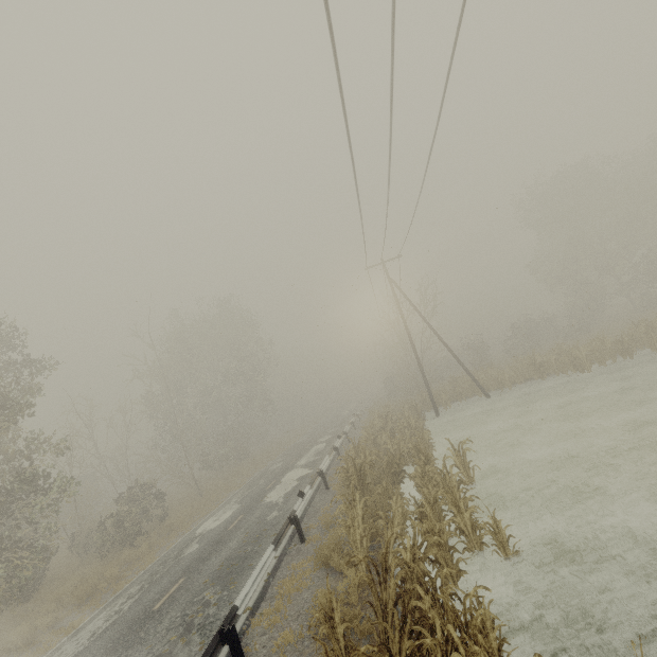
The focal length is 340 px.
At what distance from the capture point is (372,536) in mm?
9942

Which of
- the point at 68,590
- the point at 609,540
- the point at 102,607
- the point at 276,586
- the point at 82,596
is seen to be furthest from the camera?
the point at 68,590

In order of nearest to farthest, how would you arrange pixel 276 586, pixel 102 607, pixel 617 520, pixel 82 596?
pixel 617 520 → pixel 276 586 → pixel 102 607 → pixel 82 596

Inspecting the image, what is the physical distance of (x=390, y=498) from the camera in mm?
11586

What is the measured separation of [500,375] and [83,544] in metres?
29.1

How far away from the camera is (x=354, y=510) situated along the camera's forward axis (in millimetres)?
9107

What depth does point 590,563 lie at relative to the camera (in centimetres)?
675

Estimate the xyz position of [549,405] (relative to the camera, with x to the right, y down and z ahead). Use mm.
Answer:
(11527, 4058, 17565)

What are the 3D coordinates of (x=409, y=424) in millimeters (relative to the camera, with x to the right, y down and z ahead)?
(4724, 5652, 19706)

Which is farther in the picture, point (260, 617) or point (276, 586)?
point (276, 586)

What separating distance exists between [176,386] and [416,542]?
104 feet

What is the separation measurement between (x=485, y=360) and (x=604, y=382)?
60.4ft

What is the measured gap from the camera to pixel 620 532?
7260mm

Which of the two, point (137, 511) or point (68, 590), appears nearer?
point (68, 590)

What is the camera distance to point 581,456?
11254 mm

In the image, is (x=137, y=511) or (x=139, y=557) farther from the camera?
(x=137, y=511)

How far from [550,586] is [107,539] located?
2178cm

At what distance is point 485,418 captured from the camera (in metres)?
19.9

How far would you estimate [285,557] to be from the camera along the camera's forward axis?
424 inches

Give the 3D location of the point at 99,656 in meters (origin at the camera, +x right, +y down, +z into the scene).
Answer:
(-5.94, 8.52, 8.76)
